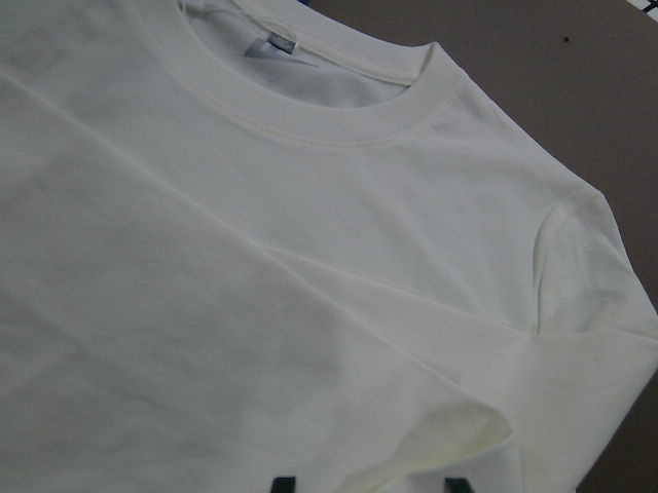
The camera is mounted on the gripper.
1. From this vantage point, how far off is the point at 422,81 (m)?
0.284 m.
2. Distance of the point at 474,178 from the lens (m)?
0.280 m.
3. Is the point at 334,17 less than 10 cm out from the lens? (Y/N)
N.
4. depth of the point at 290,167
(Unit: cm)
23.8 cm.
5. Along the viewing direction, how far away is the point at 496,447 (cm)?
20.4 cm.
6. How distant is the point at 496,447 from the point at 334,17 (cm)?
23.9 cm.
